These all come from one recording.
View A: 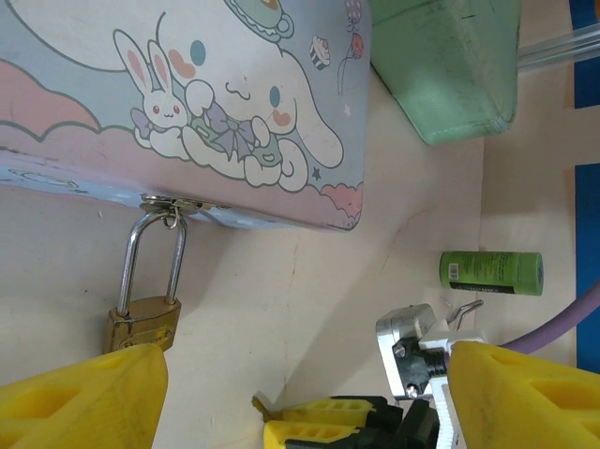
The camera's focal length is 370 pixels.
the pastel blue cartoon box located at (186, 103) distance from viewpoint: 112 mm
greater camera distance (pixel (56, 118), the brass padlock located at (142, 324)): the brass padlock located at (142, 324)
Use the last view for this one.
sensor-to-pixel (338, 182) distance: 172 mm
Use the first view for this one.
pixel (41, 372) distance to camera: 144 mm
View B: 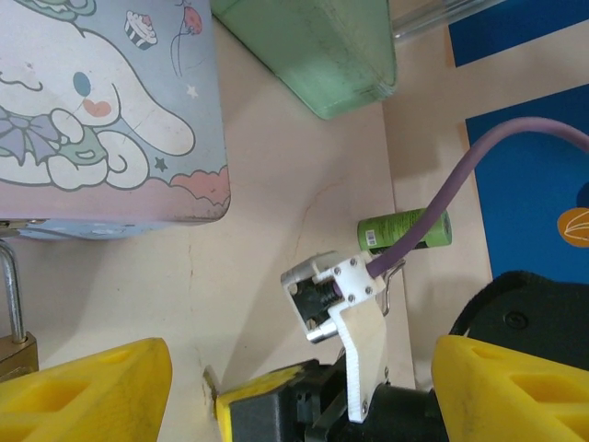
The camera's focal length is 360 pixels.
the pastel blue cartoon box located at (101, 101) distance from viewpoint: 125 mm
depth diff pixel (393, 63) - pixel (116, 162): 293 mm
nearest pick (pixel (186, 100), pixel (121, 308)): pixel (186, 100)
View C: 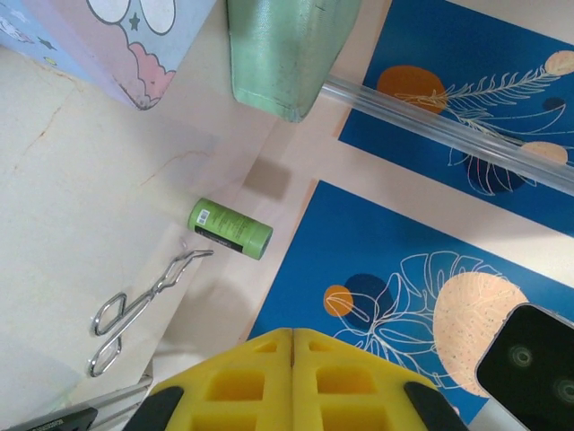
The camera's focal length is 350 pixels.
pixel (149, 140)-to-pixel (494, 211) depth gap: 478 mm
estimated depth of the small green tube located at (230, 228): 467 mm
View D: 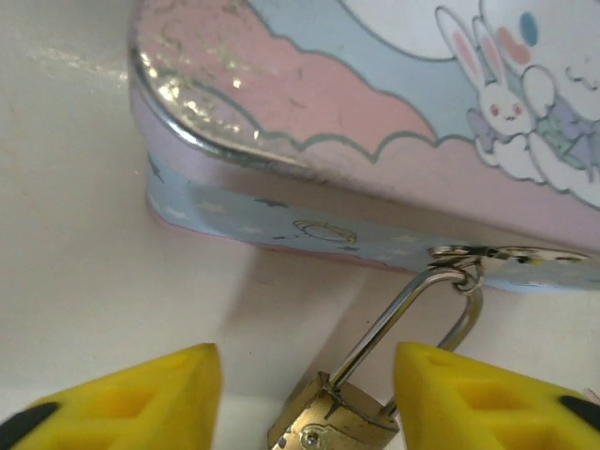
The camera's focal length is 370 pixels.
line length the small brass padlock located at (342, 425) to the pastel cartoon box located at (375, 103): 90 mm
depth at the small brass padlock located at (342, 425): 104 mm
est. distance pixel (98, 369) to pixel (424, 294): 115 mm
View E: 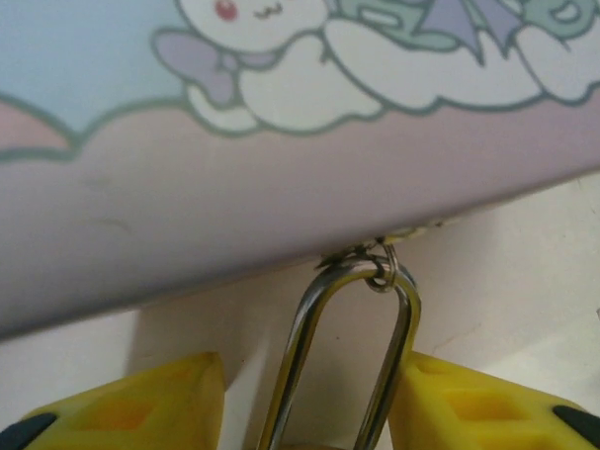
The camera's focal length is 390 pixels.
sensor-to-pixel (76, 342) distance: 87 mm
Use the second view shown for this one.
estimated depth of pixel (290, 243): 340 mm
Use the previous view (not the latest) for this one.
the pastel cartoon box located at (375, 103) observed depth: 56 mm
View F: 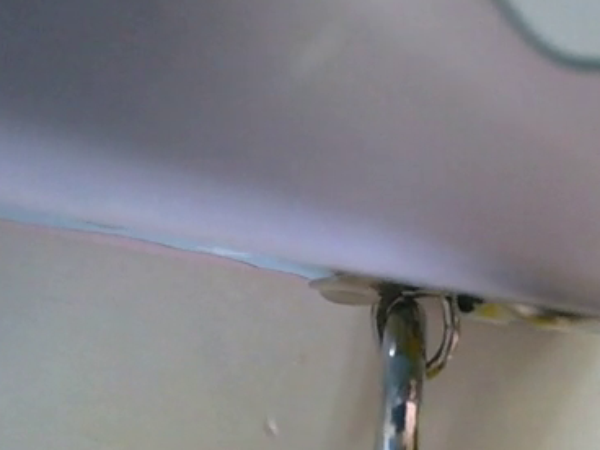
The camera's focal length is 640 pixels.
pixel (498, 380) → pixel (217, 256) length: 66 mm
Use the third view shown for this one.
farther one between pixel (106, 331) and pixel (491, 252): pixel (491, 252)
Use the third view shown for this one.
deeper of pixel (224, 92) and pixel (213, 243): pixel (213, 243)
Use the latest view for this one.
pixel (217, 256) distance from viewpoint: 98 mm
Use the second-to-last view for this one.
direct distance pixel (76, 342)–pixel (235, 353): 36 mm
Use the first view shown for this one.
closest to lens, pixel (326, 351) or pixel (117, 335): pixel (117, 335)
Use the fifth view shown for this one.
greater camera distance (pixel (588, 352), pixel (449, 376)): pixel (588, 352)
